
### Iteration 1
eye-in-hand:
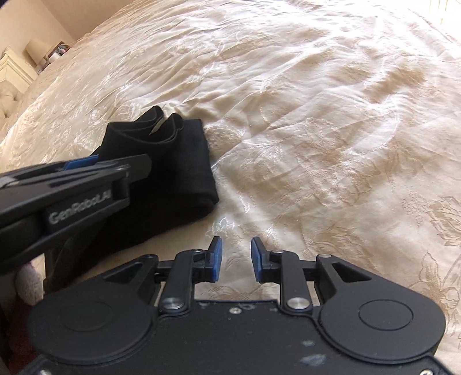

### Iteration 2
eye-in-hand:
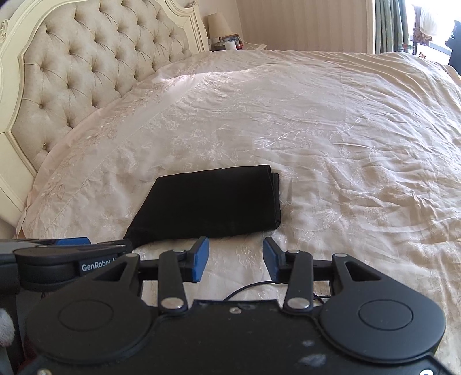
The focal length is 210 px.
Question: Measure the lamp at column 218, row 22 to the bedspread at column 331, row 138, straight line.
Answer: They're about 1719 mm apart.

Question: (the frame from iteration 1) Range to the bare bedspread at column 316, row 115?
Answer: 222 mm, roughly.

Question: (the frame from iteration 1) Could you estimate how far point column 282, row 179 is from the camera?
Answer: Point column 282, row 179 sits about 218 mm away.

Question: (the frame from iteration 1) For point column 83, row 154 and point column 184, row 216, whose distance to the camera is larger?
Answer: Point column 83, row 154 is the more distant one.

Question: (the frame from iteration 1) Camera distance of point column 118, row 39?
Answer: 552 mm, roughly.

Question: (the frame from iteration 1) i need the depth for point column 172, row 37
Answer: Roughly 390 mm from the viewpoint.

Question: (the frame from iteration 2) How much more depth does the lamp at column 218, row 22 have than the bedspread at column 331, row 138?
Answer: About 963 mm further away.

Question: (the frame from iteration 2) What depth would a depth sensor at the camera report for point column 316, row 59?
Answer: It's 1049 mm away.

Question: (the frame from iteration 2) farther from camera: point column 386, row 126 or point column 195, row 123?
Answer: That would be point column 195, row 123.

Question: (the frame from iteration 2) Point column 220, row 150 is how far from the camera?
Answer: 578 mm.

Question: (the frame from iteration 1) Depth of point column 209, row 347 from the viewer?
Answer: Somewhere near 41 mm.

